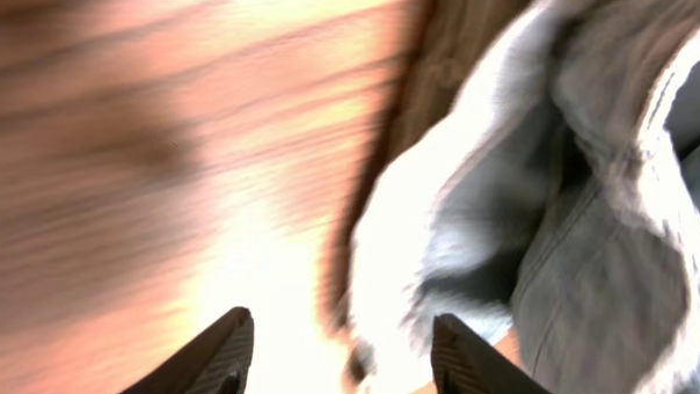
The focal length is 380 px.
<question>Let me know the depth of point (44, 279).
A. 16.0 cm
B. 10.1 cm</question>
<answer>B.</answer>
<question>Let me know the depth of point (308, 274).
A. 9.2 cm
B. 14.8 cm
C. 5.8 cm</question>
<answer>B.</answer>
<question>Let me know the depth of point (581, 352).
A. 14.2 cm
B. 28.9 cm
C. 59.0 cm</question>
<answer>A.</answer>
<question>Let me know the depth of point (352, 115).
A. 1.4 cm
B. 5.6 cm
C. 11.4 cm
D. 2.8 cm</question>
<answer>C.</answer>
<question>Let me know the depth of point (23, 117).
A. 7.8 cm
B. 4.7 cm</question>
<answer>A.</answer>
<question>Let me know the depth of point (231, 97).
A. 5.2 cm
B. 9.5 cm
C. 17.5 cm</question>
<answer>B.</answer>
